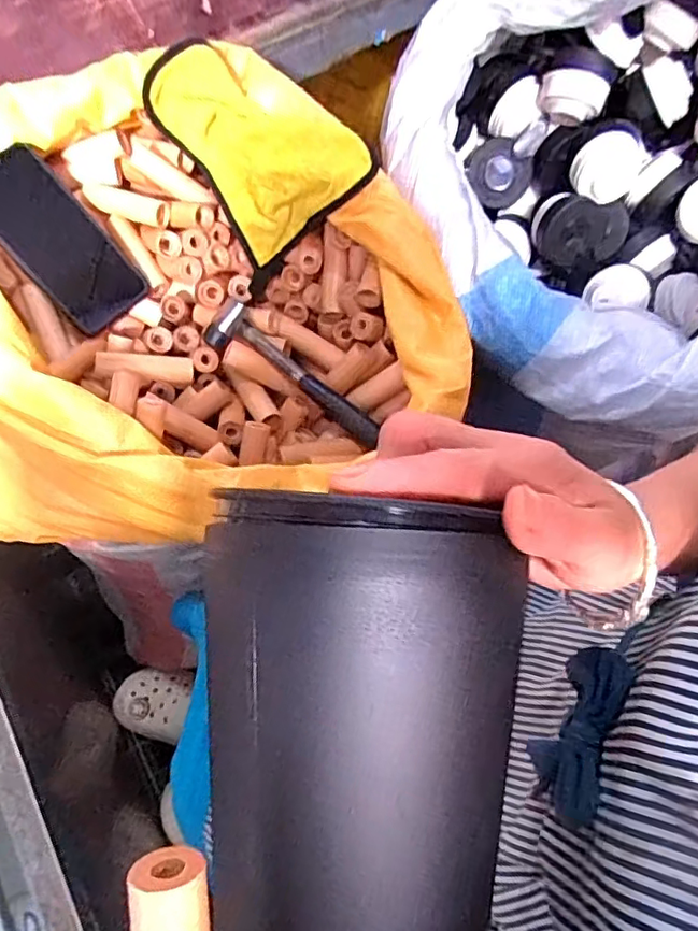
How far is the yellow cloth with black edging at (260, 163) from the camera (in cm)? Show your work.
Edge pixels: (164, 52), (324, 218)
Real span ≈ 20.4 cm
Apparent span = √((324 - 164)² + (218 - 52)²) = 231 px
Focal length ≈ 630 px
Distance from the camera = focal length · real span / apparent span = 630 · 20.4 / 231 = 55.6 cm
